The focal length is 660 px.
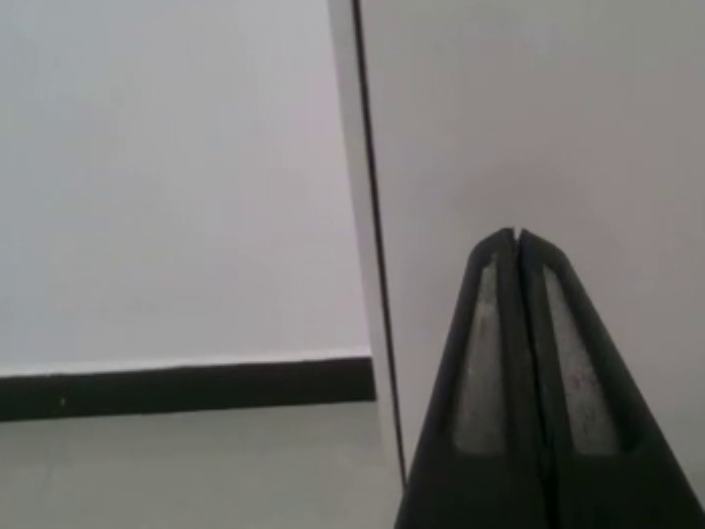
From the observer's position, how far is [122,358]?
0.830 m

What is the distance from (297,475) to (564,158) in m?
0.572

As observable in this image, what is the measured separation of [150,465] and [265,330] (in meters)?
0.209

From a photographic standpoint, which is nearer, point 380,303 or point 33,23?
point 380,303

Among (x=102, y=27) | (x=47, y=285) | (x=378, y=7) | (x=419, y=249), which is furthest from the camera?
(x=47, y=285)

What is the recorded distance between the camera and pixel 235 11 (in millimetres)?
575

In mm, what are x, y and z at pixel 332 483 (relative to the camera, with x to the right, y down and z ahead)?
(-20, 251, 762)

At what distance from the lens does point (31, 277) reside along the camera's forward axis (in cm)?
76.3

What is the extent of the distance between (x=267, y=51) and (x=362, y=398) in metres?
0.431

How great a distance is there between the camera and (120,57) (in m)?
0.608

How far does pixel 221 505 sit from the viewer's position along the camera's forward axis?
0.764m

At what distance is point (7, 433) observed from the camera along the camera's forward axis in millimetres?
872

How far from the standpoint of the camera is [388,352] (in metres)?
0.388

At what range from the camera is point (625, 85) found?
0.949ft

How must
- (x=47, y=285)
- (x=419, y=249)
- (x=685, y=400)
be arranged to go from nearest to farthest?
1. (x=419, y=249)
2. (x=685, y=400)
3. (x=47, y=285)

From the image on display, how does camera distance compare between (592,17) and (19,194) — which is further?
(19,194)

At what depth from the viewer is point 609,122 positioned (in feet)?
0.987

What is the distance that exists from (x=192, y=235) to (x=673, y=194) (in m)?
0.511

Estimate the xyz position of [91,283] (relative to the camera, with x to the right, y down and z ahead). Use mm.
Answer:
(-273, 21, 762)

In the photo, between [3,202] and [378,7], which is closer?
[378,7]

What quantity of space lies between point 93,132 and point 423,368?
1.379 ft

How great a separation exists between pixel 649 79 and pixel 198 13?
409 millimetres

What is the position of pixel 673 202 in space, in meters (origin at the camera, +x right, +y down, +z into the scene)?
(0.171, -0.033, 0.330)
